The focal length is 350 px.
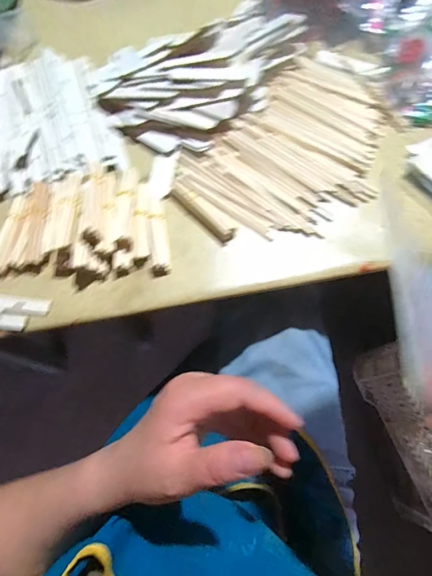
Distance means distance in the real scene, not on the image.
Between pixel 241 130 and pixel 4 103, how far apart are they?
33.4 cm

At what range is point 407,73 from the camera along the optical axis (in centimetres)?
47.8

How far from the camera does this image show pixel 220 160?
0.460 metres

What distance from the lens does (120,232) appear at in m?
0.405

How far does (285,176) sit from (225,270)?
146mm

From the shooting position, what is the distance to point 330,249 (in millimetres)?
419

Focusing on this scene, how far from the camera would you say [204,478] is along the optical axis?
0.201 metres

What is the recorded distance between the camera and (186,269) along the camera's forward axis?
422 millimetres

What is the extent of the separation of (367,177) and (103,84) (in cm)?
38.6

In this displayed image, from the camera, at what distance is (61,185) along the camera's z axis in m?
0.425

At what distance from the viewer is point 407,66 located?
481mm

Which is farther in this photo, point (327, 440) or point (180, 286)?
point (327, 440)

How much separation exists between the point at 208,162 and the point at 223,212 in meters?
0.080

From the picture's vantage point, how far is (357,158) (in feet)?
1.491

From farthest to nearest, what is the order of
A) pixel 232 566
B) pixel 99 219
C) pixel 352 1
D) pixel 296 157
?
pixel 352 1 → pixel 296 157 → pixel 99 219 → pixel 232 566

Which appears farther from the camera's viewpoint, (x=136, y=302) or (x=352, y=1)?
(x=352, y=1)

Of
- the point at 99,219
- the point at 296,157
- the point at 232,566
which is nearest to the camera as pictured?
the point at 232,566

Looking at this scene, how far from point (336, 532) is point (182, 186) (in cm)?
46.4

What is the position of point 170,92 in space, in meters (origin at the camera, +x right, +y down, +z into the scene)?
(-0.061, -0.261, 0.466)

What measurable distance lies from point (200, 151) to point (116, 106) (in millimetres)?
133

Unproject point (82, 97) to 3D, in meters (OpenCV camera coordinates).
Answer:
(-0.187, -0.266, 0.486)

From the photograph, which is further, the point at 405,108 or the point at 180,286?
the point at 405,108

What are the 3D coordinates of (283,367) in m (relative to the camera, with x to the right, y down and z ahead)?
(0.090, 0.105, 0.462)
